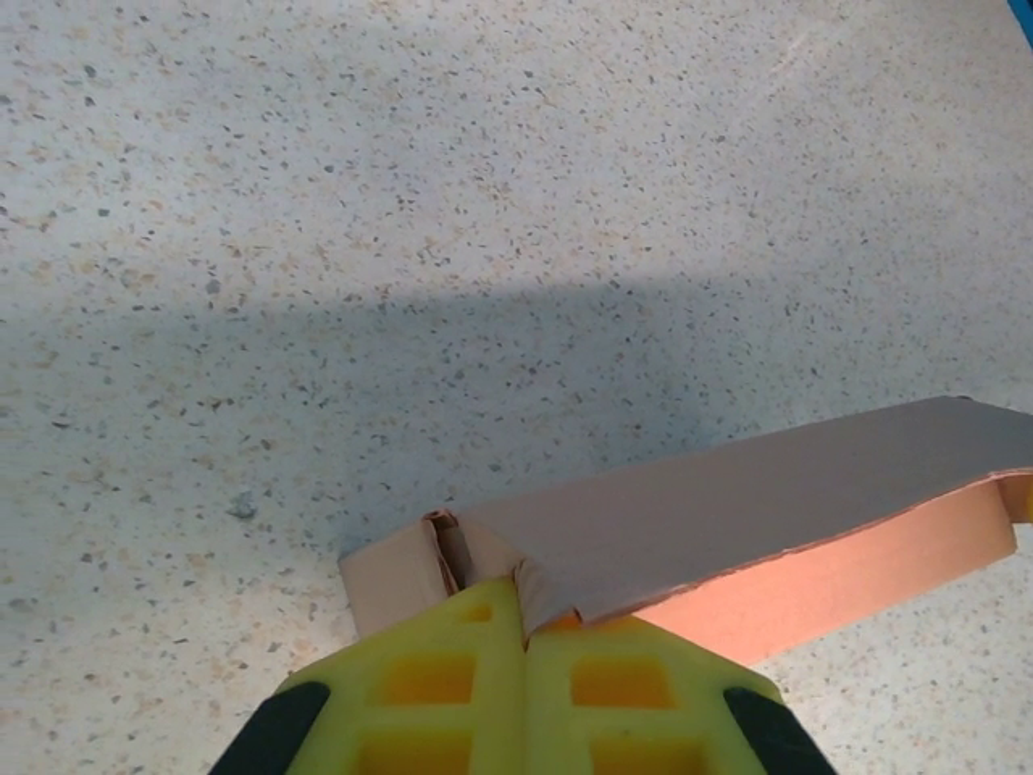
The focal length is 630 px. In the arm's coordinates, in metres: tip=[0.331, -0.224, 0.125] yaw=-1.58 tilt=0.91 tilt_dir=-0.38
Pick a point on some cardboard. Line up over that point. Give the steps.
Cardboard: at (759, 544)
Going straight down, the gripper lands at: (381, 618)
Error right in the image ~ 0.039 m
Error up in the image ~ 0.012 m
Image right, in the arm's axes = (cos(yaw), sin(yaw)) = (cos(-1.58), sin(-1.58)) = (-0.009, -1.000)
Image up, in the arm's axes = (-sin(yaw), cos(yaw)) = (1.000, -0.009)
Move = error right * image right + error up * image up = 0.039 * (-0.009, -1.000) + 0.012 * (1.000, -0.009) = (0.012, -0.039) m
New position = tip + move = (0.331, -0.224) + (0.012, -0.039) = (0.343, -0.263) m
Distance to move = sqrt(0.012**2 + (-0.039)**2) = 0.041 m
Lined up before moving (within 0.02 m)? 0.041 >= 0.02, so no
